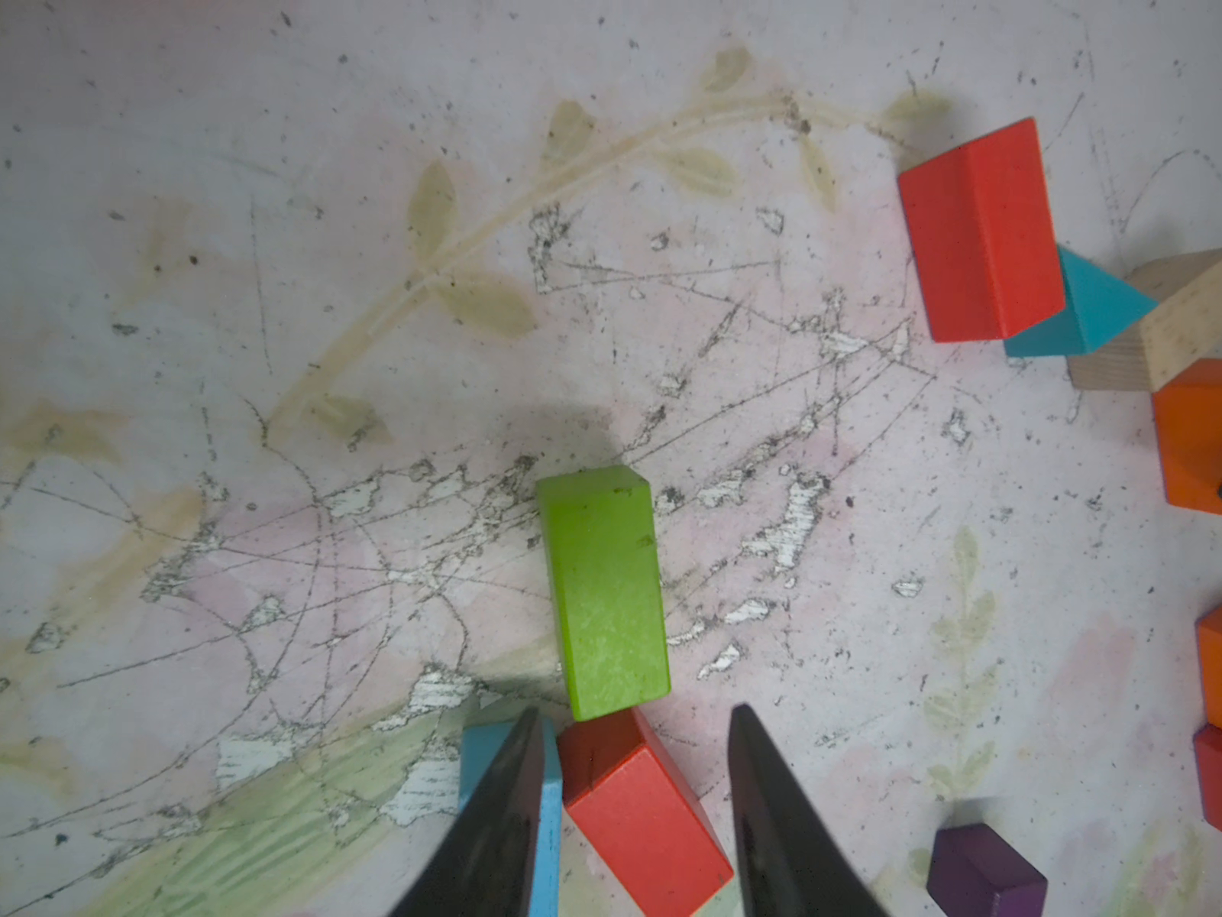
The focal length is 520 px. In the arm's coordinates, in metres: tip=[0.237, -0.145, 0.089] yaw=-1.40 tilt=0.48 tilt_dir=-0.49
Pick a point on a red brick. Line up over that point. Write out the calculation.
Red brick: pixel (639, 803)
Spot straight below the gripper: (585, 627)
Gap right in the picture ≈ 0.016 m
Gap up in the picture ≈ -0.054 m
Picture right, in the arm's axes = (cos(yaw), sin(yaw)) = (cos(-1.40), sin(-1.40)) = (0.170, -0.985)
Picture up, in the arm's axes = (-sin(yaw), cos(yaw)) = (0.985, 0.170)
Move = gap right · picture right + gap up · picture up = 0.016 · (0.170, -0.985) + (-0.054) · (0.985, 0.170) = (-0.050, -0.025) m
Goal = tip + move = (0.237, -0.145) + (-0.050, -0.025) = (0.187, -0.170) m
Distance to move = √((-0.050)² + (-0.025)²) = 0.056 m
Lined up before the move (within 0.02 m)? 0.056 ≥ 0.02, so no
